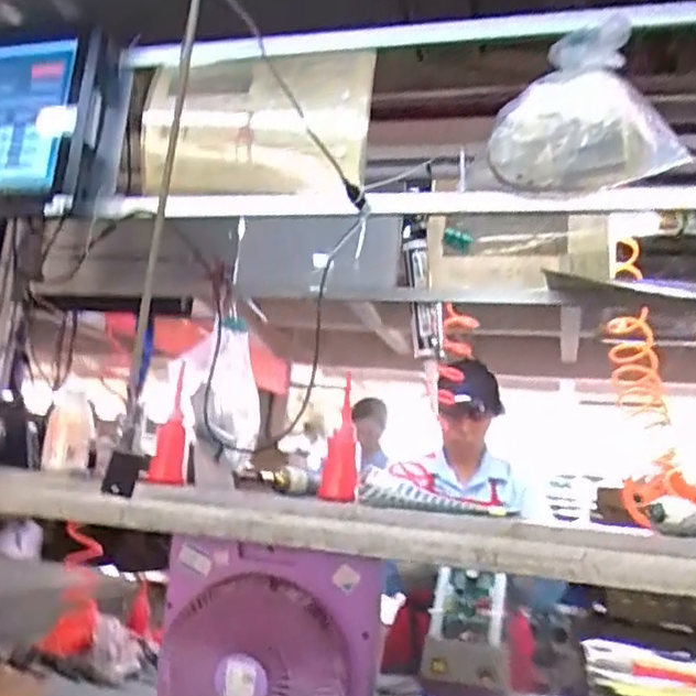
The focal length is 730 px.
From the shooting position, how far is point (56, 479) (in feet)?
3.269

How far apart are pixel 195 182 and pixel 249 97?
0.182 meters

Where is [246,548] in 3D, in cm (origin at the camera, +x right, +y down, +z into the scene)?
(-14.6, 28.8, 104.5)

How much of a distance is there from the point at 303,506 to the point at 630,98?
0.625 m

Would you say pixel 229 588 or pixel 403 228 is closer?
pixel 229 588

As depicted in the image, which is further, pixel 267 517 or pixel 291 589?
pixel 291 589

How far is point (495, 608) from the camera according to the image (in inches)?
52.37

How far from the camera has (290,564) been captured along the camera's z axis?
1.042 metres

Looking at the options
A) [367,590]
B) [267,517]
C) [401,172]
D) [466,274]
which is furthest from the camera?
[401,172]

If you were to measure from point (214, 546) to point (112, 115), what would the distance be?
661mm

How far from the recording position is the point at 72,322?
5.015ft

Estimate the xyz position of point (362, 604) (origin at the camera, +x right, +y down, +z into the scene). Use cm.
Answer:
(2.1, 35.6, 101.3)

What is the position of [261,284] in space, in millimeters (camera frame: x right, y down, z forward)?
(-166, -121, 1403)

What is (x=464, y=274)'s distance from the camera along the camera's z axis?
134.7cm

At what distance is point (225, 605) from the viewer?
106.2 cm

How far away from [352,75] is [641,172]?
1.368ft

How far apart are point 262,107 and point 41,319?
734 millimetres

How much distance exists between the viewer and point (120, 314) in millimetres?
1553

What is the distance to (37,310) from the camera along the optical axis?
148.1cm

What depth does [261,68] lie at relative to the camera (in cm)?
108.3

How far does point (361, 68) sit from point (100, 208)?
1.344 feet

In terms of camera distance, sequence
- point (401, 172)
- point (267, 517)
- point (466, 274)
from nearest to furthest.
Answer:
point (267, 517) < point (466, 274) < point (401, 172)
